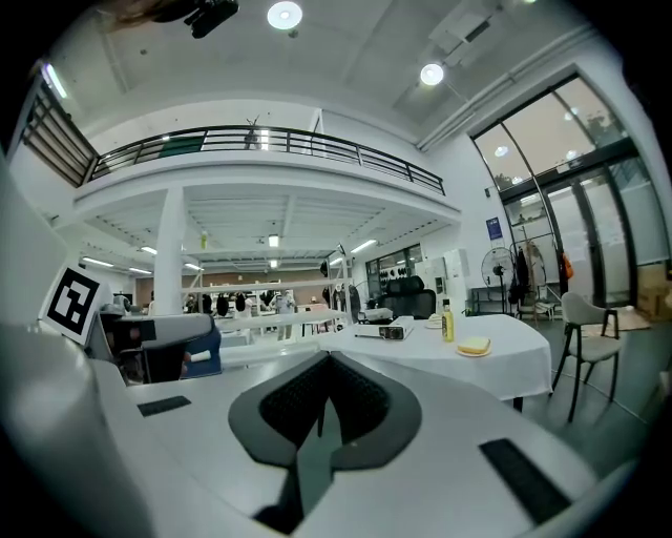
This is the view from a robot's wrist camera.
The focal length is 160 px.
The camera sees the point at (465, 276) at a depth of 3.0 meters.
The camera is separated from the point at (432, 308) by 1.2 meters.
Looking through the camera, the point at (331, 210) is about 3.0 meters away.
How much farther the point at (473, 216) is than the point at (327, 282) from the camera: 1.0 meters.
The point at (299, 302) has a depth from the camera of 6.8 meters.
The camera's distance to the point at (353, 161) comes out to 2.5 meters.
